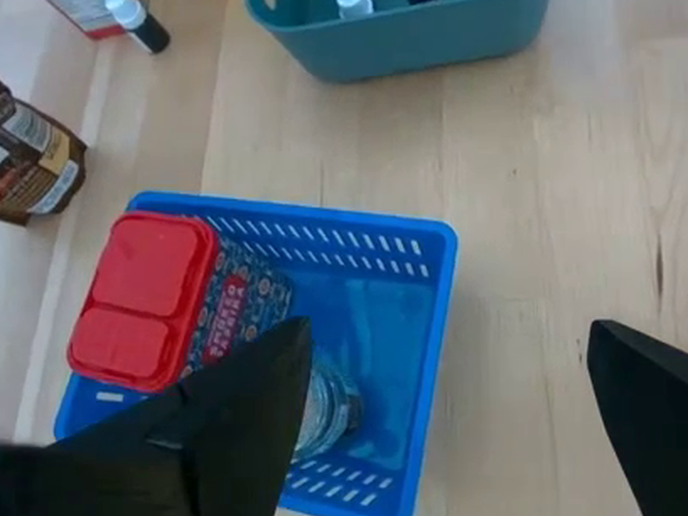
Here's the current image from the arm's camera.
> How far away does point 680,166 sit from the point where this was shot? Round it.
~10 inches.
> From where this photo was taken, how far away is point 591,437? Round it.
~9 inches.
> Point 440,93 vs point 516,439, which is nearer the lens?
Point 516,439.
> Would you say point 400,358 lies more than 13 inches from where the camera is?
No.
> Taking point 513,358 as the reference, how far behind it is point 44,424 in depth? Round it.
~3 inches.
